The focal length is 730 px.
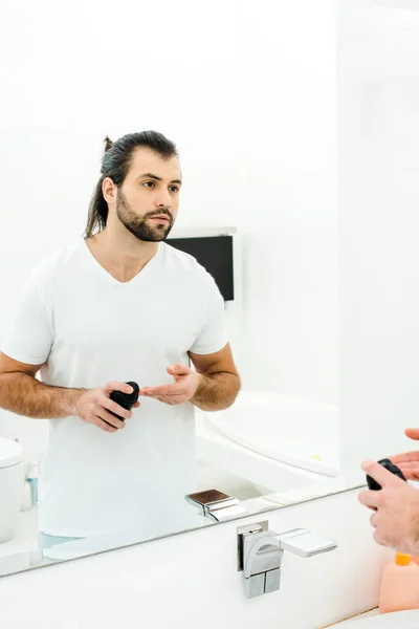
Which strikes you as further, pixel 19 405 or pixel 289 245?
pixel 289 245

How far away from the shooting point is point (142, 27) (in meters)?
1.19

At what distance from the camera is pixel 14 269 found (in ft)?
3.67

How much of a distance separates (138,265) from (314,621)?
0.77 m

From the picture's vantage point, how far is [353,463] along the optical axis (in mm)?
1546

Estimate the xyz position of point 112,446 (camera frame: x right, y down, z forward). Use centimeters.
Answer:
(-16, 22, 123)

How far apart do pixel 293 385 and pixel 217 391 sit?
0.19 m

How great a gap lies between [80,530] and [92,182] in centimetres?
57

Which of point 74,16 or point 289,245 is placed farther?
point 289,245

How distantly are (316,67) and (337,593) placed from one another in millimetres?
1036

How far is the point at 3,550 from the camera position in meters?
1.13

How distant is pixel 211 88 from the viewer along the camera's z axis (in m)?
1.27

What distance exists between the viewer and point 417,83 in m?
1.56

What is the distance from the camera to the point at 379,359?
1619mm

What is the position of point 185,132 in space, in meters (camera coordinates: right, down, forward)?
(-0.04, -0.31, 1.25)

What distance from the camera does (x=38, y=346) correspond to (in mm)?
1156

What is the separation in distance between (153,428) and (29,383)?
0.23 m

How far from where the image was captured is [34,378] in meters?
1.17

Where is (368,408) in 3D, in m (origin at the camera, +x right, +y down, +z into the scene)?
(0.34, 0.20, 1.59)

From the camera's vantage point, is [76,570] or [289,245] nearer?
[76,570]

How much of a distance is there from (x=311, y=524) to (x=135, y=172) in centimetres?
76
